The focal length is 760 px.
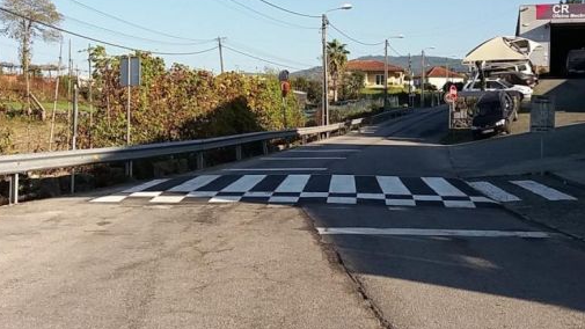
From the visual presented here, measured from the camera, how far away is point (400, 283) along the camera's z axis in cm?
724

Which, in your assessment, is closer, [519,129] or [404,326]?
[404,326]

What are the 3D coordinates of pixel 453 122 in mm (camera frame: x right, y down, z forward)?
(7814, -2049, 36257)

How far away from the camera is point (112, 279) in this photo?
7.48m

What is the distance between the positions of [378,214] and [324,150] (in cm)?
1674

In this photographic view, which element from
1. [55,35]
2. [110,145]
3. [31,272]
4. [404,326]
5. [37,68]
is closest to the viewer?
[404,326]

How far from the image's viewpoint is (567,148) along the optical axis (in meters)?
23.8

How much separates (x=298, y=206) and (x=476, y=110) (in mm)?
22382

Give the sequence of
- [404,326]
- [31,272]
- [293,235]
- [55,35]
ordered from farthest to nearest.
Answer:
[55,35] > [293,235] > [31,272] > [404,326]

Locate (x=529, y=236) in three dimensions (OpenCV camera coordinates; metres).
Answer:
(3.21, 0.98, 10.10)

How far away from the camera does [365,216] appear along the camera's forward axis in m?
11.9

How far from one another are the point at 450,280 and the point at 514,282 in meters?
0.64

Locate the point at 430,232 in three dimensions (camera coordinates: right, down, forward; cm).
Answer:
(190, 93, 1037)

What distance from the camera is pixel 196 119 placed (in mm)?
23482

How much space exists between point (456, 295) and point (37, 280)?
13.1 ft

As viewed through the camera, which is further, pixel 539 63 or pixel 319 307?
pixel 539 63

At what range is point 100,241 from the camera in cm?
965

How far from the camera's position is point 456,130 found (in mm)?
36384

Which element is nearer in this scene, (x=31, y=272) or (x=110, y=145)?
(x=31, y=272)

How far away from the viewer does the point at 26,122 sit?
70.1 ft

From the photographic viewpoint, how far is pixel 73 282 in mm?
7395

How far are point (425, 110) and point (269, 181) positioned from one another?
58.2 meters

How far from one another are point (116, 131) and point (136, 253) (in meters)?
11.1
